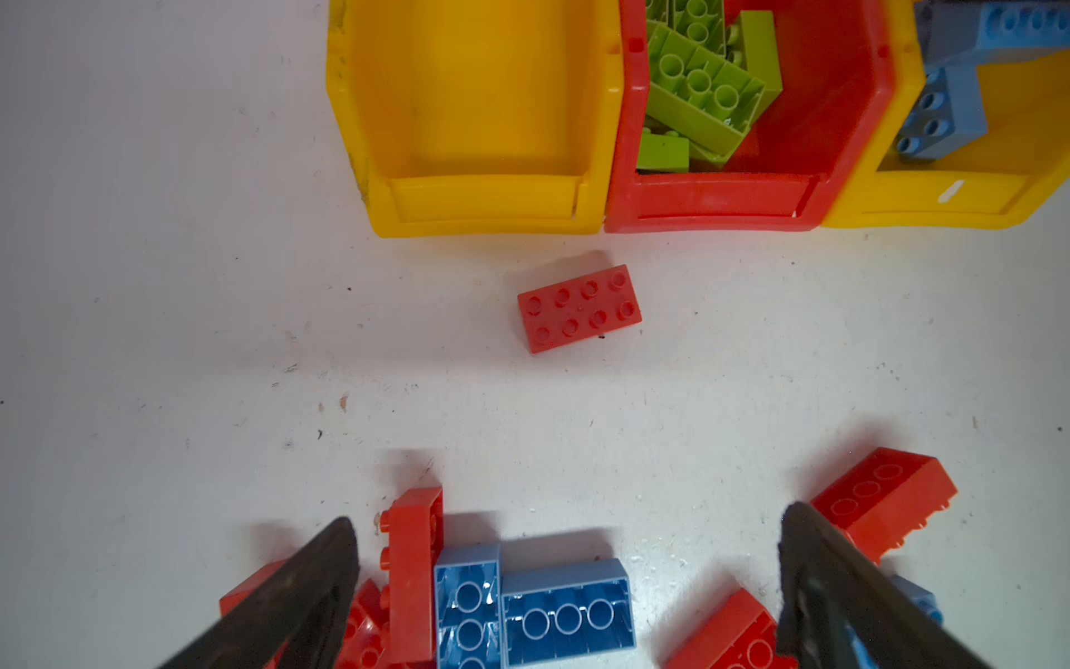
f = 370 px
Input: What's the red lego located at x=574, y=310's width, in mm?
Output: ~31 millimeters.
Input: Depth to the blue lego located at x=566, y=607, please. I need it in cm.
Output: ~19.5 centimeters.
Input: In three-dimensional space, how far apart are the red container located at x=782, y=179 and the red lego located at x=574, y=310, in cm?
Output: ~12.2 centimeters.
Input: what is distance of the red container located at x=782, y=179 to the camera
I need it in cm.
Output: ~19.0 centimeters.
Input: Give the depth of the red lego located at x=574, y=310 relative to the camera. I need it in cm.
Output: ~20.7 centimeters.
